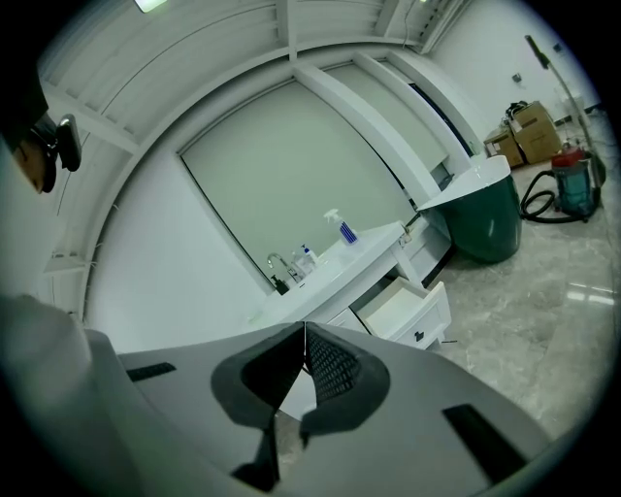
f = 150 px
The depth at the point at (181, 290) is 3.4 feet.
The point at (186, 232) appears at a camera distance of 3.4 feet.
From where the picture was taken, the point at (253, 233) is about 4.1 feet away.
Seen from the camera, the point at (294, 170) lies at a depth of 4.2 feet.
